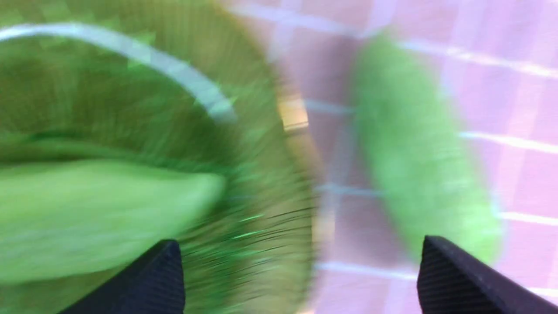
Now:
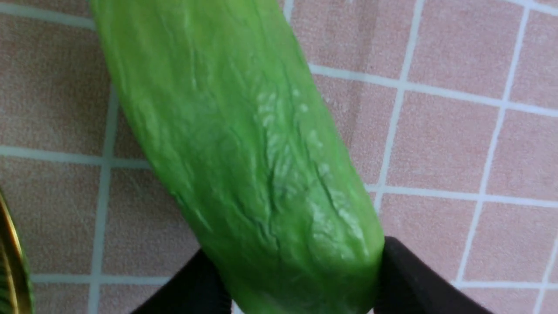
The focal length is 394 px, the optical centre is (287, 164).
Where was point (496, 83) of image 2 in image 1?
out of view
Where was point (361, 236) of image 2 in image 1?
moved
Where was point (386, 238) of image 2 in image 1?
on the gripper
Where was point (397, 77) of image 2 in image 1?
out of view
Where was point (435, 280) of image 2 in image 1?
on the gripper
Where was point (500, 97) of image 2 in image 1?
out of view
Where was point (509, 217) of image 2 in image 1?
out of view
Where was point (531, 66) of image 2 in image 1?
out of view
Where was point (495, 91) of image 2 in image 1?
out of view
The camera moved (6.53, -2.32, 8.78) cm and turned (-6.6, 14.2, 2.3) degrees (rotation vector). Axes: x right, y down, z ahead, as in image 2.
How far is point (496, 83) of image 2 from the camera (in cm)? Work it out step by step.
Match in image 1: out of view, so can't triangulate
Depth: about 19.5 cm
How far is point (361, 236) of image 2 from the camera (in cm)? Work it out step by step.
Match in image 1: it moved, so can't triangulate
Depth: about 9.8 cm
